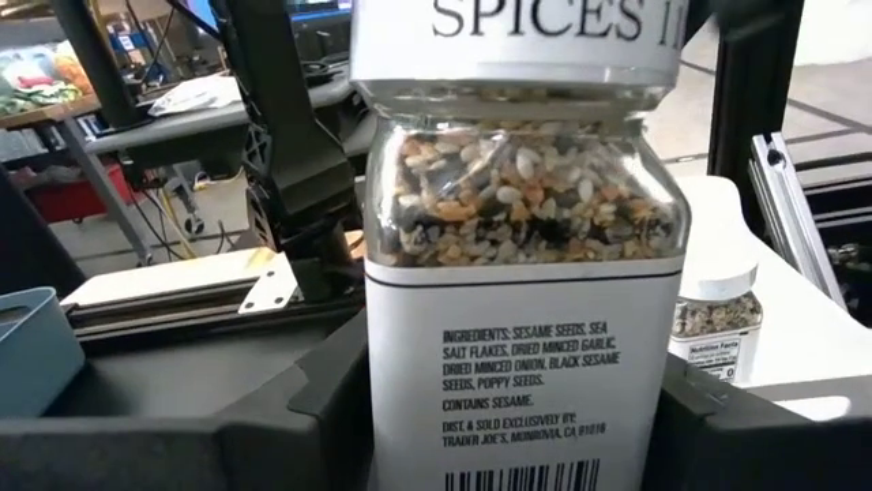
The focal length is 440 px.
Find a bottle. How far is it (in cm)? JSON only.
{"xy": [527, 216], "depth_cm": 5.6}
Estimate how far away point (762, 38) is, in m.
0.281
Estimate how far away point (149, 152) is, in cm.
74.1
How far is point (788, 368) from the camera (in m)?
0.182
